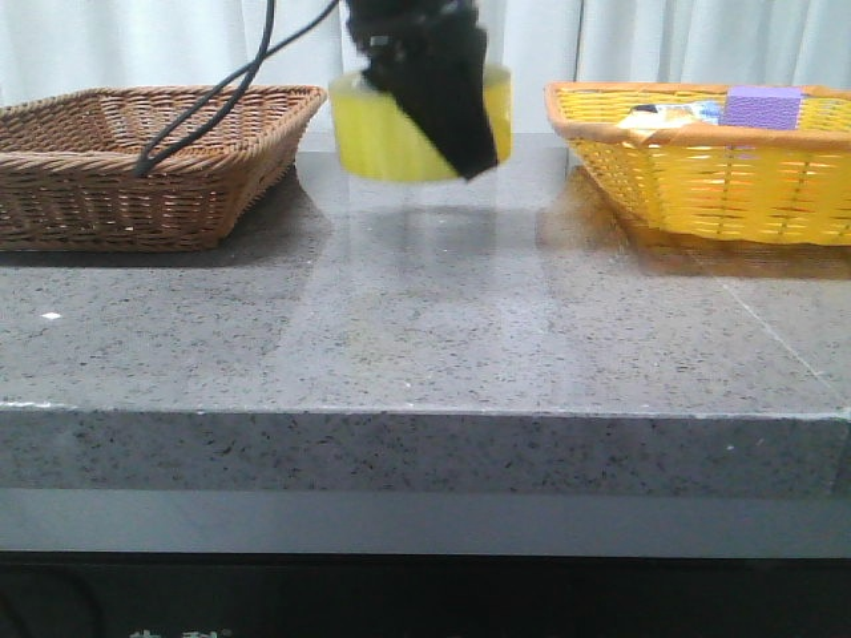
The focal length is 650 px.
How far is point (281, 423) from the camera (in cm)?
25.3
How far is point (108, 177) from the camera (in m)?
0.355
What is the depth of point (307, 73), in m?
0.810
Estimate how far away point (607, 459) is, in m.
0.256
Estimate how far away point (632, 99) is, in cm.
67.9
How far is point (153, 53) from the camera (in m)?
0.818
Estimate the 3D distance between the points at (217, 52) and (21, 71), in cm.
24.4
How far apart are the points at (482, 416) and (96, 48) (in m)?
0.796
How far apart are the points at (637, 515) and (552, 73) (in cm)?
64.1
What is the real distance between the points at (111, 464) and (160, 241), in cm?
17.9
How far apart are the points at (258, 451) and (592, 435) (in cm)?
13.1
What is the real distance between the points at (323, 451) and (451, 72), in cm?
20.3
